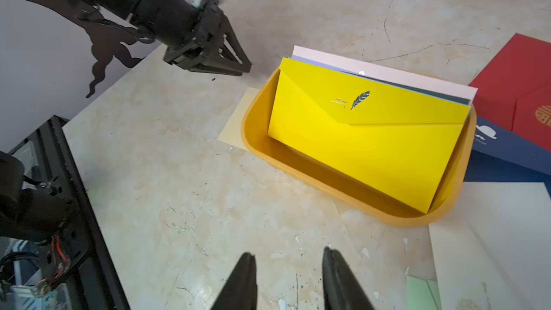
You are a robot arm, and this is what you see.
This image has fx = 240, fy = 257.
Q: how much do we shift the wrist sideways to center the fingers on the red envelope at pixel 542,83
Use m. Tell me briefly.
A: For the red envelope at pixel 542,83: 0.32 meters right.
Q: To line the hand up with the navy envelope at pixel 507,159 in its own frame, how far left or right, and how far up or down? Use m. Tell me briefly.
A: Move the gripper 0.23 meters right and 0.05 meters down.
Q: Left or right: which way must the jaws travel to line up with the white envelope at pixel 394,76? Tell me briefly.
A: I'd say right.
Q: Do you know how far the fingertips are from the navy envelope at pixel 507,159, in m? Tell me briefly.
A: 0.28 meters.
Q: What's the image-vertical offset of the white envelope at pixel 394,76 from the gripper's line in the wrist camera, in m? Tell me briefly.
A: That's 0.02 meters up, gripper frame.
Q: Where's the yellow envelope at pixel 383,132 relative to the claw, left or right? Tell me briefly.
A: It's right for the yellow envelope at pixel 383,132.
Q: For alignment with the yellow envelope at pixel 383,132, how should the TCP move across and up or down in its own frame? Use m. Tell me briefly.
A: You'd move 0.10 meters right and 0.03 meters down.
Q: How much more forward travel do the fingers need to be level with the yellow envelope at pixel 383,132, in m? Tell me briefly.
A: 0.17 meters in the pointing direction.
